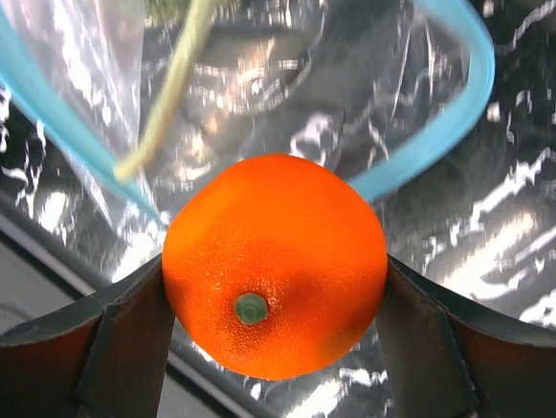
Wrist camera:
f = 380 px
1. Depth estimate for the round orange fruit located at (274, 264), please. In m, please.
0.105 metres.
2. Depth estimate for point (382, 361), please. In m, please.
0.253 metres.
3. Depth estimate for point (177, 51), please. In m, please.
0.220 metres.
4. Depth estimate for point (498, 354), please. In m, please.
0.061 metres.
